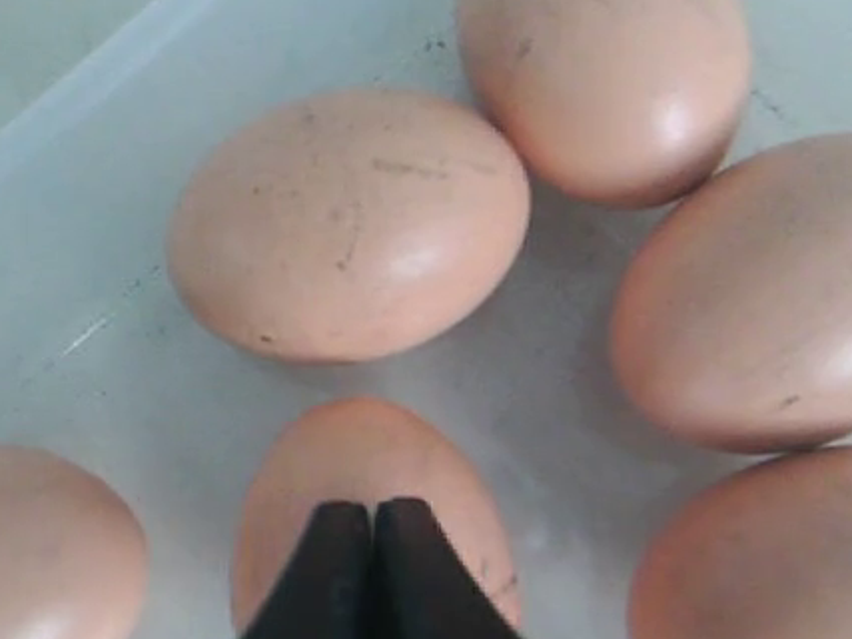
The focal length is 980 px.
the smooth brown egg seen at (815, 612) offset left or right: right: 0.054 m
